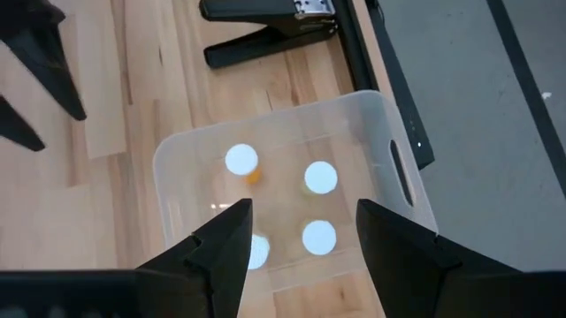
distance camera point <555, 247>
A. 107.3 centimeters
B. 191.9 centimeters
A. 107.3 centimeters
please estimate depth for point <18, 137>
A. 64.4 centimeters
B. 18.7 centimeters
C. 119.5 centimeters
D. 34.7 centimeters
B. 18.7 centimeters
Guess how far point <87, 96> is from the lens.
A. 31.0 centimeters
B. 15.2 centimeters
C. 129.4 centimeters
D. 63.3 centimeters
A. 31.0 centimeters
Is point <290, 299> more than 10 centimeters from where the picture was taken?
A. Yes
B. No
A. Yes
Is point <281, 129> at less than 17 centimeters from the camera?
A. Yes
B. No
B. No
